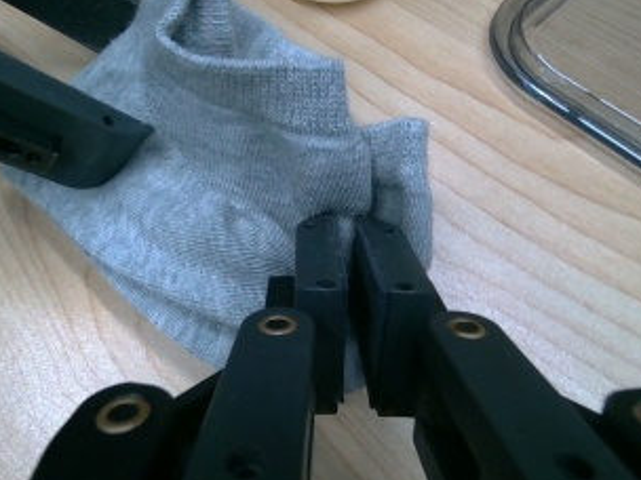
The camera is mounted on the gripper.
[request] What's the length of the vector from pixel column 279, row 327 to pixel column 125, row 76? (in millimetres) Number only.
[reply] 80
[request] is pixel column 279, row 327 further away than 40 millimeters from cam
[reply] Yes.
[request] Looking at this photo, what's the depth of pixel column 578, row 306? (in millimetres) Number only.
[reply] 117
[request] does the camera sit more than 100 millimeters from pixel column 477, row 346
[reply] No.
[request] Tell me which of pixel column 637, row 9 and pixel column 502, row 194 sits nearer to the lens.
[reply] pixel column 502, row 194
[request] How long would a straight line from pixel column 448, row 238 to pixel column 502, row 194 be? (in millimetres) Number only.
[reply] 22
